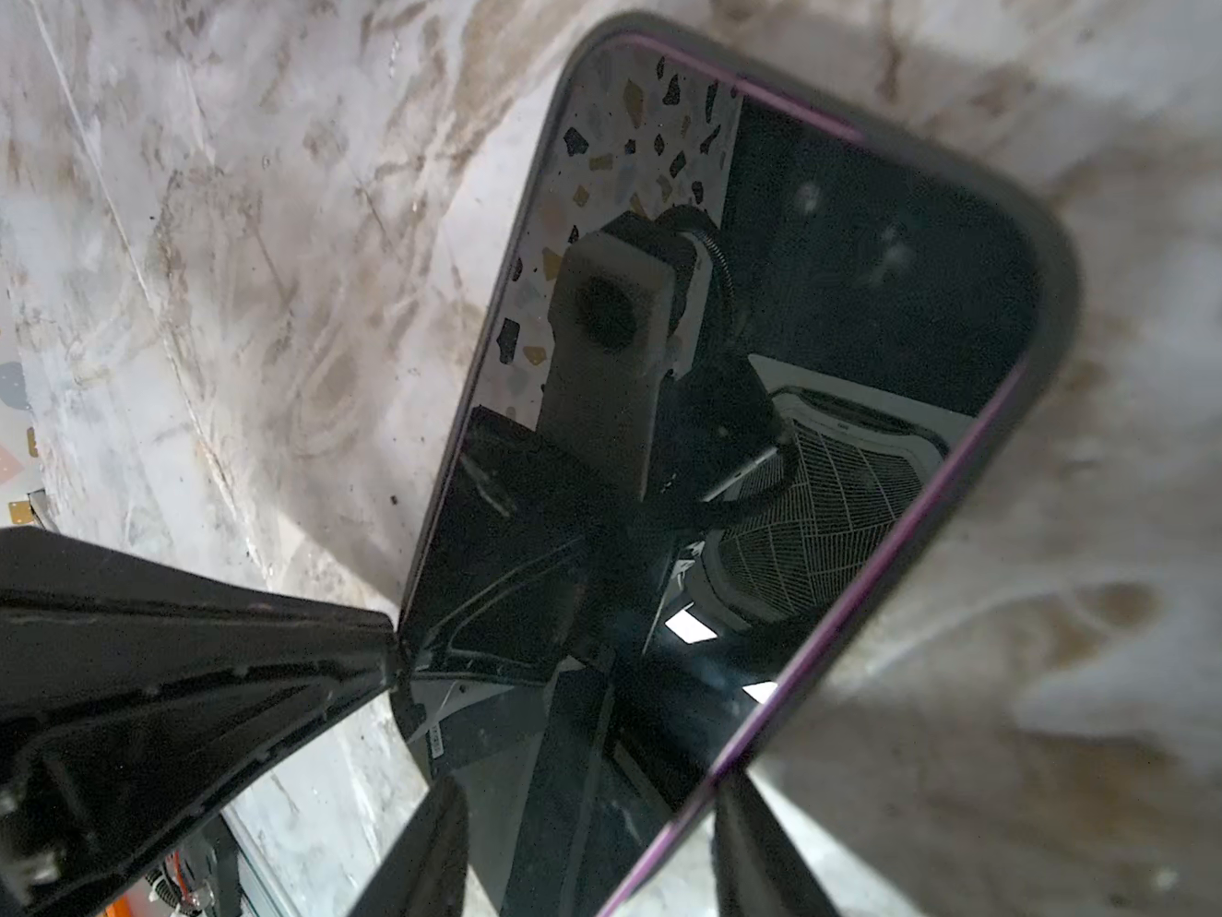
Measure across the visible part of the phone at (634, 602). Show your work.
Physical size ≈ 14.2 cm
Edge pixels: (495, 906), (860, 111)
Size in the image = √((860 − 495)² + (906 − 111)²) = 875 px
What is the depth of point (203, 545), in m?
0.265
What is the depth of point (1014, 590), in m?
0.074
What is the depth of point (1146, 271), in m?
0.061
